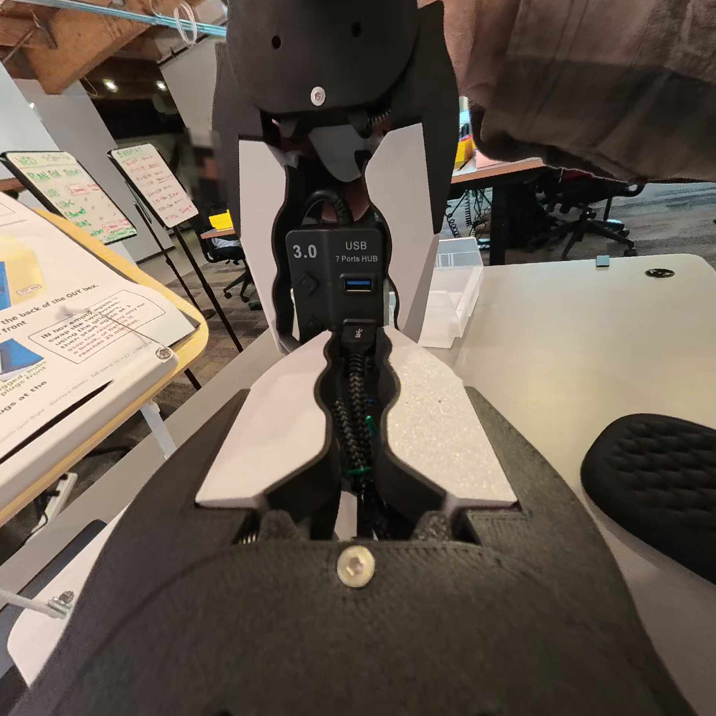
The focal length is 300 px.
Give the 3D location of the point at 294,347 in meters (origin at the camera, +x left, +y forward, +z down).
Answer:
(0.035, 0.168, -0.006)

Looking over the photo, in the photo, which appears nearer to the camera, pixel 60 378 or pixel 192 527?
pixel 192 527

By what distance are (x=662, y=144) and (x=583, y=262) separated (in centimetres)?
48.2

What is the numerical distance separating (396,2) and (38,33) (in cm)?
775.6

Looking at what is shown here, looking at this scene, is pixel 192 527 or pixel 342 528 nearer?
pixel 192 527

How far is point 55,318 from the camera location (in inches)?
10.02

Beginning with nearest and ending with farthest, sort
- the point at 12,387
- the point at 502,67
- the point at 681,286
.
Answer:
the point at 502,67, the point at 12,387, the point at 681,286

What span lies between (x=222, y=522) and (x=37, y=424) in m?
0.231

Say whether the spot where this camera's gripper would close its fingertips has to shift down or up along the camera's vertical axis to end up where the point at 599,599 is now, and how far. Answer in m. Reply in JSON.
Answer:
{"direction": "down", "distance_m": 0.050}

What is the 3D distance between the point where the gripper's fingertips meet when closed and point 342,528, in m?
0.218

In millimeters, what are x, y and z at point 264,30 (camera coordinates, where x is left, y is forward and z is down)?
(35, 111, -121)

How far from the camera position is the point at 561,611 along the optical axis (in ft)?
0.145

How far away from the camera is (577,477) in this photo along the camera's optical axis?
0.888ft

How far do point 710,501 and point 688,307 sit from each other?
0.324 metres

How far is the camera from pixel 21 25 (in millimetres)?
4061

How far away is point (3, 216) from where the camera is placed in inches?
10.97

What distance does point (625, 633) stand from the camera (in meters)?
0.045

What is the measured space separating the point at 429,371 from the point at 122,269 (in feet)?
1.164

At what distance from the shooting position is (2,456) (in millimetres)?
184

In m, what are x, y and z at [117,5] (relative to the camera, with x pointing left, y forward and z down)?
(3.007, 3.752, -4.399)

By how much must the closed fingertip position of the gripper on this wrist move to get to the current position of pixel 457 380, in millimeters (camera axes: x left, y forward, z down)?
(-31, -47, 18)

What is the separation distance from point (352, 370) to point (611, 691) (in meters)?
0.100

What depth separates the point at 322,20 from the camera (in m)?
0.106

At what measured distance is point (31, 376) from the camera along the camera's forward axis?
21.9 centimetres

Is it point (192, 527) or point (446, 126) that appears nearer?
point (192, 527)

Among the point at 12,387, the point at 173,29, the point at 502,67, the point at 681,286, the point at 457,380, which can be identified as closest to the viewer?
the point at 457,380

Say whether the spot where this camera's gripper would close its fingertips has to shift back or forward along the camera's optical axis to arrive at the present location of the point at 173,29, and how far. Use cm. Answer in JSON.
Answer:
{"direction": "forward", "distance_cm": 464.0}
